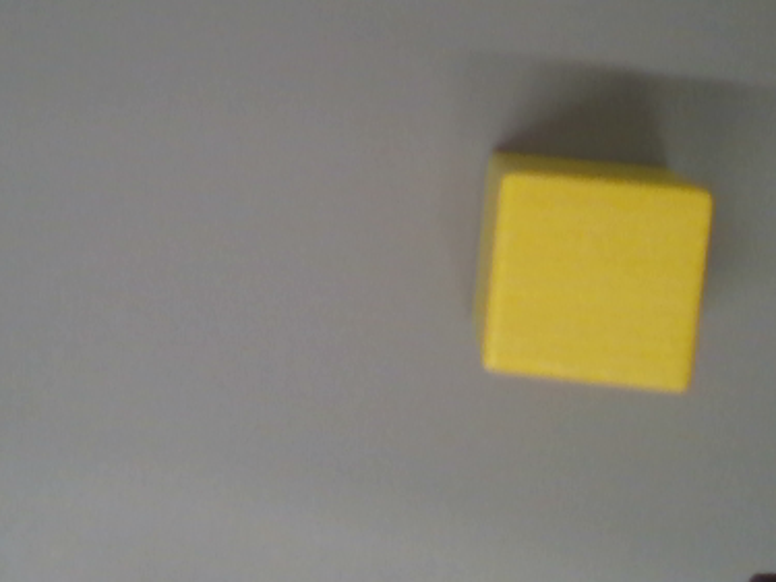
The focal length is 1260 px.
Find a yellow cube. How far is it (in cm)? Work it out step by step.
Position in the image: (592, 247)
Endpoints: (481, 260), (703, 284)
Size in the image = √((703 − 481)² + (284 − 260)²) = 223 px
Real size ≈ 4.7 cm
Depth = focal length × real size / size in the image = 1260 × 4.7 / 223 = 26.6 cm
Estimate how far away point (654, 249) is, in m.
0.267
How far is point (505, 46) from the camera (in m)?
0.304
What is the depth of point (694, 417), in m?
0.313
